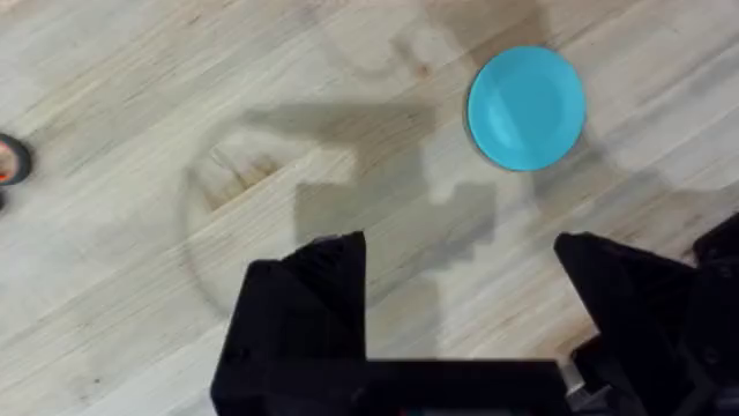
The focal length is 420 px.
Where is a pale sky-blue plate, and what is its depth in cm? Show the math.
Location: (527, 94)
Edge pixels: (525, 46), (525, 170)
Span in the image = 170 - 46 = 124 px
True span ≈ 11.4 cm
Distance from the camera = focal length · true span / span in the image = 420 · 11.4 / 124 = 38.6 cm
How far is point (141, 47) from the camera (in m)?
0.362
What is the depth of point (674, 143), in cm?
42.3
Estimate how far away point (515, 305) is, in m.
0.426
